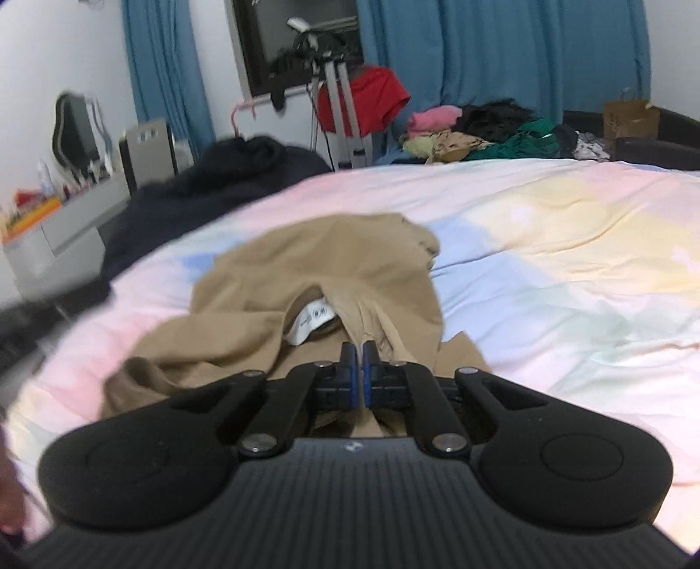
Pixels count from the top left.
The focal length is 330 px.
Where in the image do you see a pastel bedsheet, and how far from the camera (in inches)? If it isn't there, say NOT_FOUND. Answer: (547, 245), 14.0 in
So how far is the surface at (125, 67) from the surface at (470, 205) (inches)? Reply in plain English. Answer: A straight line from the surface at (125, 67) to the surface at (470, 205) would be 87.6 in long.
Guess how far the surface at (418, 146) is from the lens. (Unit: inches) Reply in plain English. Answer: The estimated depth of the surface at (418, 146) from the camera is 45.5 in.
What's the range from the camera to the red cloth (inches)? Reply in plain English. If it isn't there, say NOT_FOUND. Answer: The distance from the camera to the red cloth is 40.6 in.
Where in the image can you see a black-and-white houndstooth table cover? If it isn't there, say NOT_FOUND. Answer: NOT_FOUND
